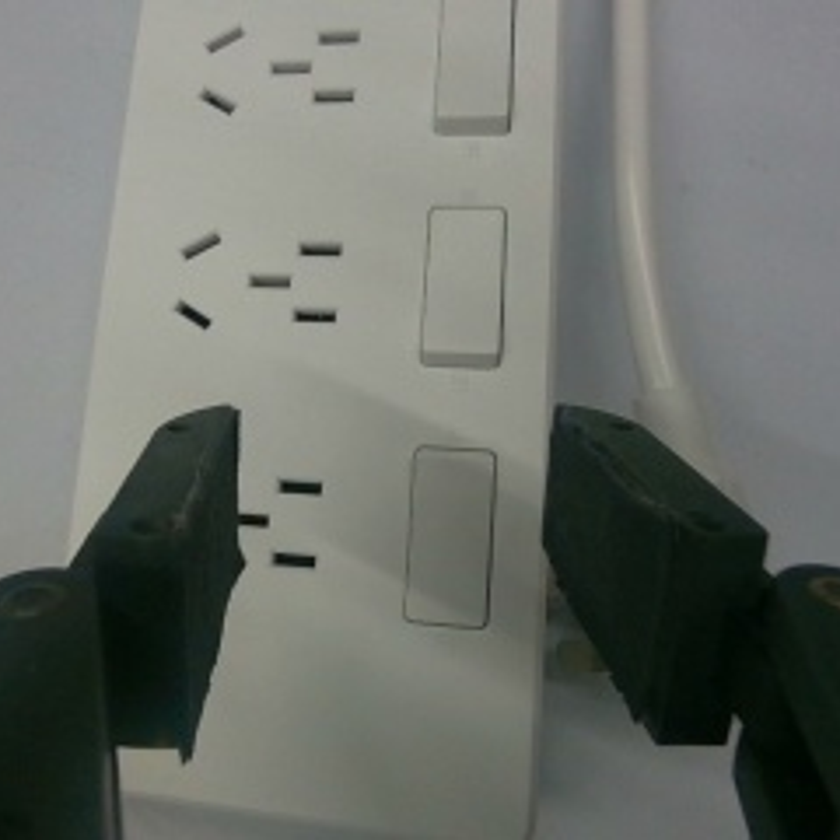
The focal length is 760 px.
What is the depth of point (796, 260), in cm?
14.9
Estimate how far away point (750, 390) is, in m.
0.147
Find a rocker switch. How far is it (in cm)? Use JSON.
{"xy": [449, 533], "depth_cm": 12.8}
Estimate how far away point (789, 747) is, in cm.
6.4
